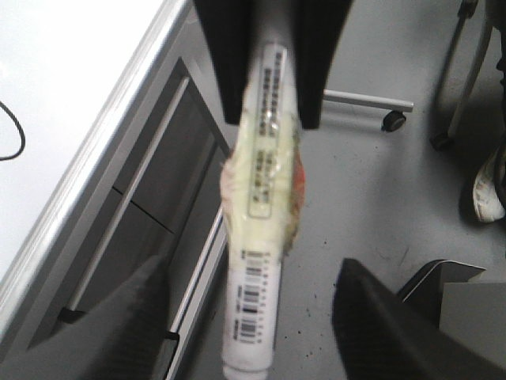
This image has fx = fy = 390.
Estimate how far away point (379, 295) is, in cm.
9.1
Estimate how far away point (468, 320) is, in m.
0.689
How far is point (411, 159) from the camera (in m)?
1.114
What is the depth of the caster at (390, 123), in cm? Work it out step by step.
Actual span ~ 7.3 cm
Edge pixels: (384, 130), (401, 112)
Span in pixels = sqrt((401 - 384)**2 + (130 - 112)**2) = 25 px
Depth = focal length * actual span / span in pixels = 390 * 7.3 / 25 = 113.9 cm
